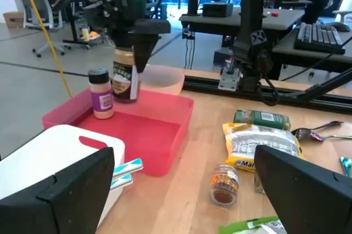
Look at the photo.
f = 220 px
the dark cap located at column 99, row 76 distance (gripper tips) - 40.2 centimetres
